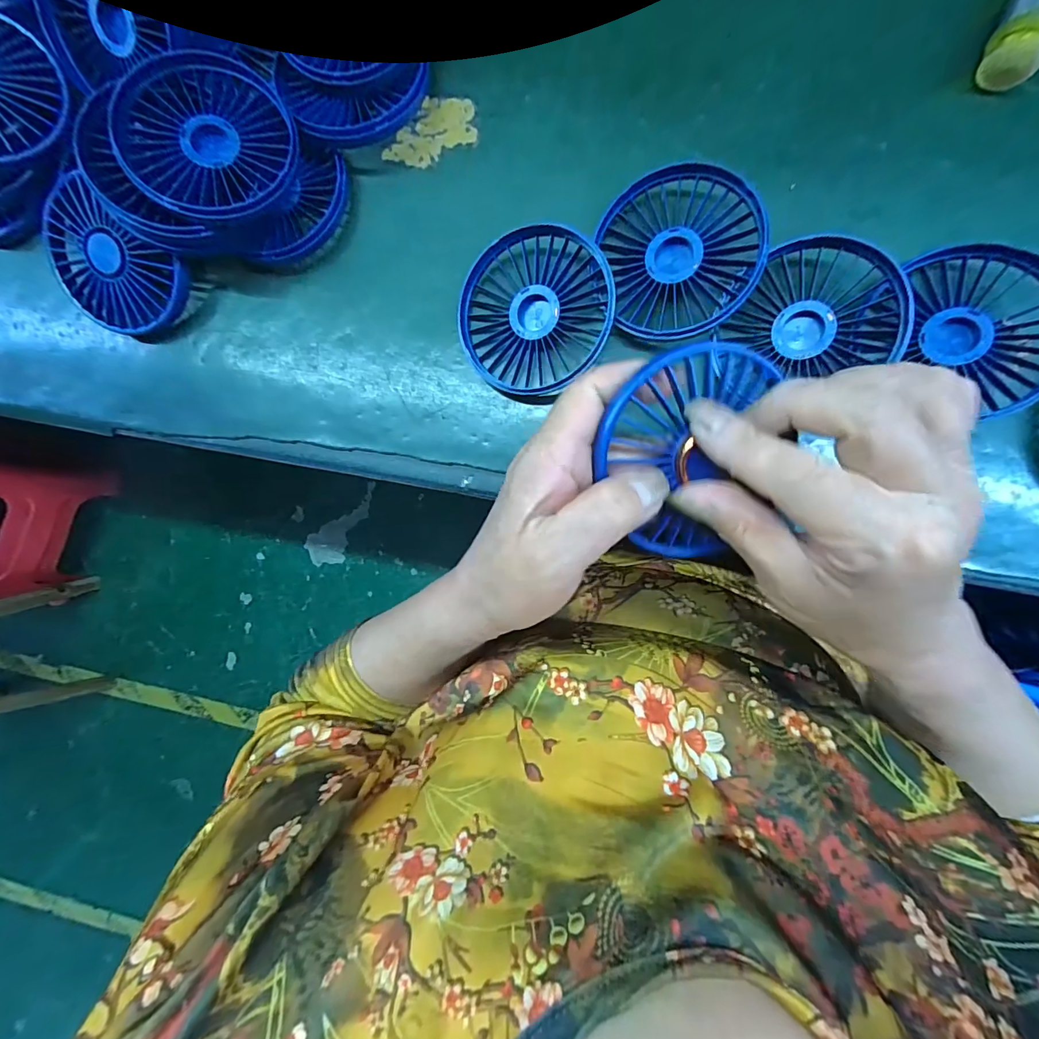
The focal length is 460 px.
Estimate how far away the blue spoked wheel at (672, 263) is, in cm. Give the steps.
Edge pixels: (681, 163), (681, 340)
Actual size ~ 9.5 cm
Apparent size = 340 - 163 = 177 px
Depth = focal length * actual size / apparent size = 460 * 9.5 / 177 = 24.7 cm
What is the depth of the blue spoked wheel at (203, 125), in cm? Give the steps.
Edge pixels: (109, 137), (299, 137)
Actual size ~ 10.2 cm
Apparent size = 299 - 109 = 190 px
Depth = focal length * actual size / apparent size = 460 * 10.2 / 190 = 24.7 cm
